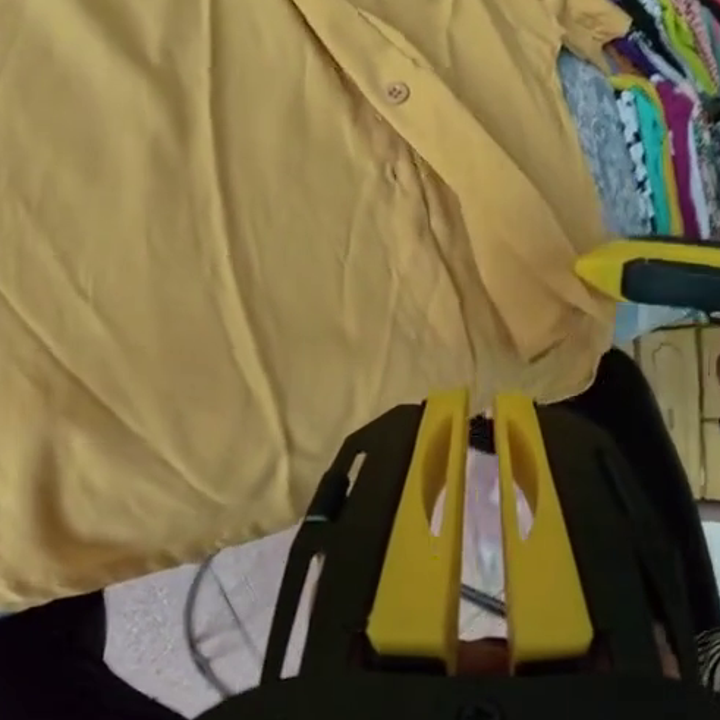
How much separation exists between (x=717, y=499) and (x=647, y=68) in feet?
5.499

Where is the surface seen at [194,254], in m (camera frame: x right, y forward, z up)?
(-0.086, 0.206, 0.054)

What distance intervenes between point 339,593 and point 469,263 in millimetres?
275

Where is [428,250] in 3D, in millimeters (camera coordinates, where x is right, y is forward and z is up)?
(45, 283, 77)

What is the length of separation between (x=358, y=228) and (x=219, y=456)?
155mm

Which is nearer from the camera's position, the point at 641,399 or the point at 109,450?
the point at 109,450

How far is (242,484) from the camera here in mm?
209

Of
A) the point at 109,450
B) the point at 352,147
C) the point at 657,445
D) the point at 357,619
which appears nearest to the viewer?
the point at 357,619

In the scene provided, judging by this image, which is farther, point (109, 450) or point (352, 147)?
point (352, 147)

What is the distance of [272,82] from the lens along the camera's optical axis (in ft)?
0.756

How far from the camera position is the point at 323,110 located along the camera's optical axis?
24.8 cm

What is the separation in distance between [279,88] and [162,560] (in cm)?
27.0

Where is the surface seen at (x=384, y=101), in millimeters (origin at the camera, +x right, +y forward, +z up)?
(7, 269, 183)

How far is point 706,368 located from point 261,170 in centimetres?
168.5

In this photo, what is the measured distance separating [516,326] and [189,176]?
0.802 feet

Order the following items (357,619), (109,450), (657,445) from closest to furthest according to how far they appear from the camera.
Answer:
1. (357,619)
2. (109,450)
3. (657,445)

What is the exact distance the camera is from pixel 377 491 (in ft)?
0.287

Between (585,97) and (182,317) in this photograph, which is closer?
(182,317)

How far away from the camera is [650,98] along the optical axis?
0.492 m

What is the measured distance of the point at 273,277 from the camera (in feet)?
0.746

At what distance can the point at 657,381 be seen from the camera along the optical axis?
53.96 inches

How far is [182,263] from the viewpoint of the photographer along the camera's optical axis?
0.203 m

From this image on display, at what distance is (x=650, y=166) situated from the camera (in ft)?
1.664
